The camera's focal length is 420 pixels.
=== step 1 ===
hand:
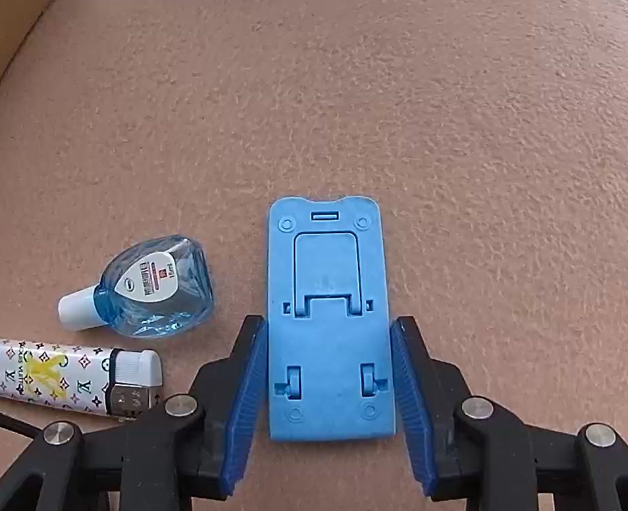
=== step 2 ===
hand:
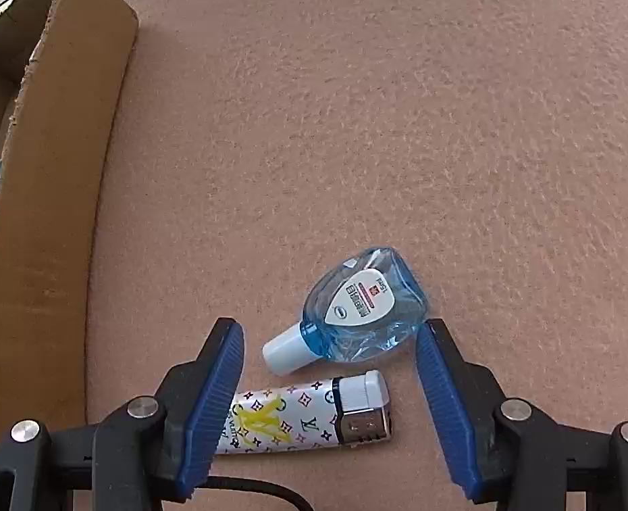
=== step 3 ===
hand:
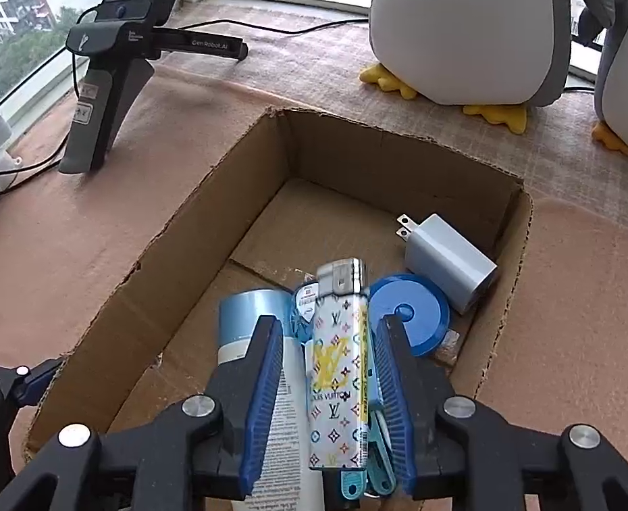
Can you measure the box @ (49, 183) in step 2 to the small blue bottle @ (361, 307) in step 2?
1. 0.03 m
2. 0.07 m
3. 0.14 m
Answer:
3.
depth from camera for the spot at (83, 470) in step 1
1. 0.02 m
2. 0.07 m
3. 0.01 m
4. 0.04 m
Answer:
2.
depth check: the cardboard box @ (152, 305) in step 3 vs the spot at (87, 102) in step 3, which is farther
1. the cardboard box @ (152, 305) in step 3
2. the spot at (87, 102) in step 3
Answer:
2.
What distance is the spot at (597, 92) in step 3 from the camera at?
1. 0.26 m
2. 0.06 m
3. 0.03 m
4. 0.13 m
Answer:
1.
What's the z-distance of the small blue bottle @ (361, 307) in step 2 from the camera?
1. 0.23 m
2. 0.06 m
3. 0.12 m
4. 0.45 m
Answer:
3.
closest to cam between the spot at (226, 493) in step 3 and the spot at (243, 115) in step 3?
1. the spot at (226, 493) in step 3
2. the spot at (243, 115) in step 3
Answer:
1.
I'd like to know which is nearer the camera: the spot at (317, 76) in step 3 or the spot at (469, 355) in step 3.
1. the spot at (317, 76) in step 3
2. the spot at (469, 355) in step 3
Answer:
2.
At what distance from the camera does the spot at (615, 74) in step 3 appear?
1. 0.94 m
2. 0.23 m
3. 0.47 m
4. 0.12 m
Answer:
2.
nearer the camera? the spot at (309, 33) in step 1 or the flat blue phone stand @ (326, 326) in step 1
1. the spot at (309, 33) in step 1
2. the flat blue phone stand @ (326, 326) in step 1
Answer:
2.
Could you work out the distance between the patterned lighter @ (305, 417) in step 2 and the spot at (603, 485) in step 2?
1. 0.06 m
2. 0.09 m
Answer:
2.
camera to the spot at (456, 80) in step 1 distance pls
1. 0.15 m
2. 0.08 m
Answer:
1.
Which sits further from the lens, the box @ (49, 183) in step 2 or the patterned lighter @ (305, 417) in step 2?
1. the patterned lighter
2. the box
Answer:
2.
